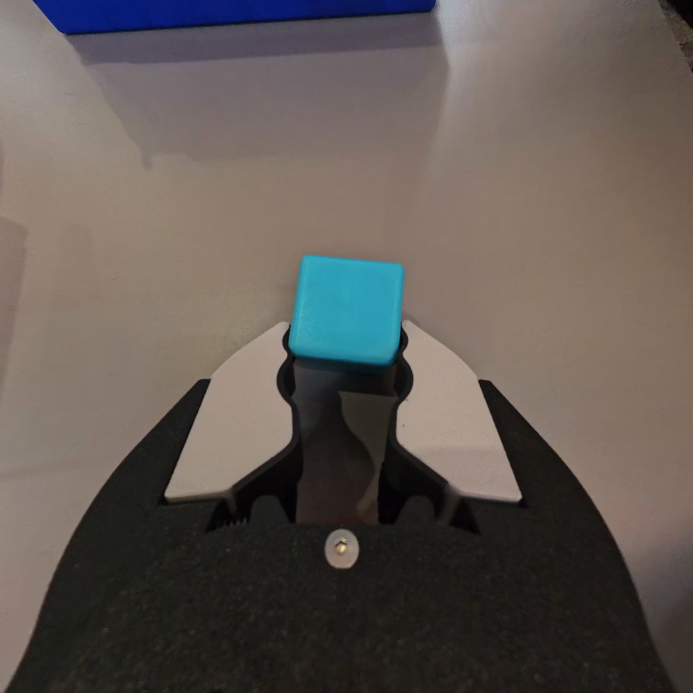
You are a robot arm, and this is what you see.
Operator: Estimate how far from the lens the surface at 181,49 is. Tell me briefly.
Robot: 7.9 inches, roughly.
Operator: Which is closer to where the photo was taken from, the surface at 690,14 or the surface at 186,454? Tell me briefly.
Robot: The surface at 186,454 sits closer.
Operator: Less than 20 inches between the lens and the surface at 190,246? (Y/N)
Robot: Y.
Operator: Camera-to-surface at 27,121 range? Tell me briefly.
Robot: Maybe 7.3 inches.
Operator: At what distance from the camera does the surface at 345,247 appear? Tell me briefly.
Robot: That's 6.5 inches.
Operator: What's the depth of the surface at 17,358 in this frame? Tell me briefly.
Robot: It's 5.9 inches away.
